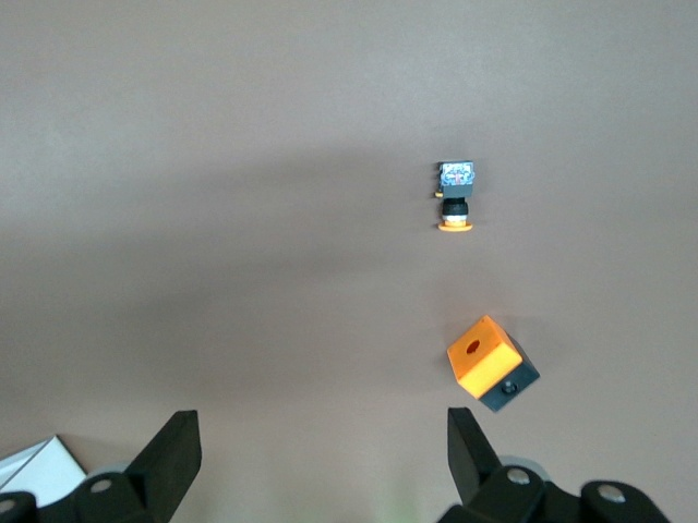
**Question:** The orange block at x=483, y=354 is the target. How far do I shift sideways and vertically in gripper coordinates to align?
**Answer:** Move 16.5 centimetres to the right and 8.1 centimetres down.

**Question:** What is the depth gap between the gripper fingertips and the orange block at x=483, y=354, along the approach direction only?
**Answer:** About 30.9 centimetres.

